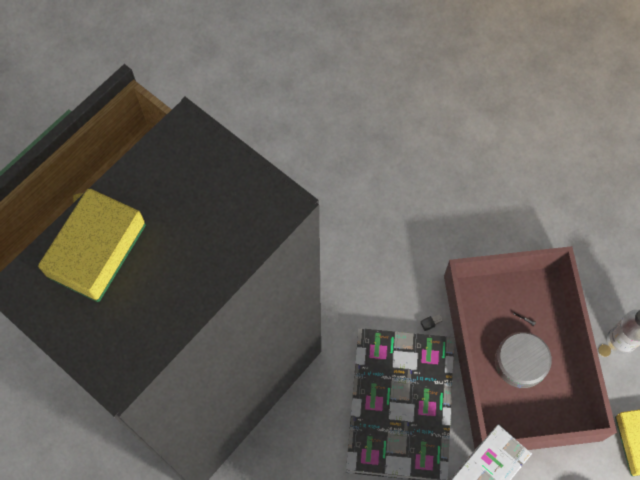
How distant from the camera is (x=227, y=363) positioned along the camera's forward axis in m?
1.047

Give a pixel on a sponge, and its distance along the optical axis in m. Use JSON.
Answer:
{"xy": [92, 245], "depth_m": 0.886}

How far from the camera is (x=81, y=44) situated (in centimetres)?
169.7

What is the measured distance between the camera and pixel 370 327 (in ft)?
4.869

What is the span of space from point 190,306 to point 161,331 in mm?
37

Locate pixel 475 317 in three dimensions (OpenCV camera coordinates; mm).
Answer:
(255, 127, 1486)

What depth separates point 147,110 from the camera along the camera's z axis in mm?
1056

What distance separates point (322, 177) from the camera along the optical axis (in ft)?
5.212

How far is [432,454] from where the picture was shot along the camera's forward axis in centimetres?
137.3

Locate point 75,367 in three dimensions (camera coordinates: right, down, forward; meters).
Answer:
(-0.236, 0.123, 0.874)

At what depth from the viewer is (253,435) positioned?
4.652 ft

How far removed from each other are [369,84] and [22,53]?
650 millimetres

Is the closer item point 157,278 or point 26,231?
point 157,278

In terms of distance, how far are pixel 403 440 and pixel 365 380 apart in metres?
0.109

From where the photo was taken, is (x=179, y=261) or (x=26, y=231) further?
(x=26, y=231)

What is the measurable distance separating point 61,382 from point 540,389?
76.5 centimetres

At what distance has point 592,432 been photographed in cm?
134.2

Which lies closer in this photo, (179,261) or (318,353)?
(179,261)
